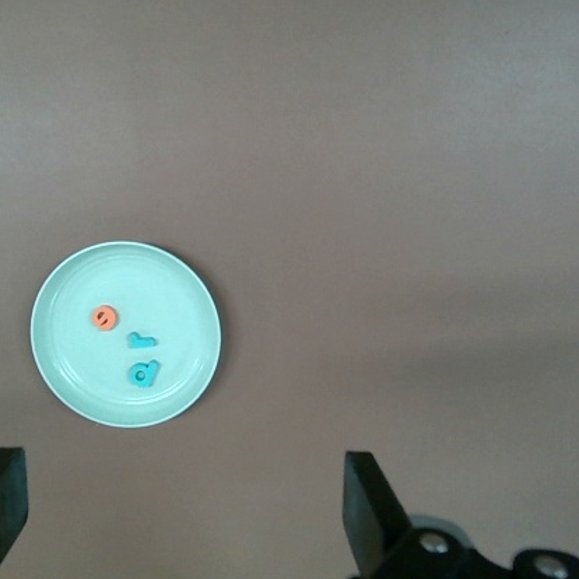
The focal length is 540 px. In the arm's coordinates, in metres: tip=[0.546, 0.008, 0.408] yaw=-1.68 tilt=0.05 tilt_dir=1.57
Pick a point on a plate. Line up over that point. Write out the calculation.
Plate: at (133, 375)
Going straight down, the gripper lands at: (229, 276)
Error right in the picture ≈ -0.104 m
Error up in the picture ≈ -0.107 m
Picture right, in the arm's axes = (cos(yaw), sin(yaw)) = (cos(-1.68), sin(-1.68)) = (-0.109, -0.994)
Picture up, in the arm's axes = (-sin(yaw), cos(yaw)) = (0.994, -0.109)
Move = error right × picture right + error up × picture up = -0.104 × (-0.109, -0.994) + (-0.107) × (0.994, -0.109) = (-0.095, 0.115) m
Target = tip + move = (0.546, 0.008) + (-0.095, 0.115) = (0.451, 0.123) m
Length of the move = √((-0.095)² + 0.115²) = 0.149 m
Lined up before moving (within 0.02 m)? 0.149 ≥ 0.02, so no
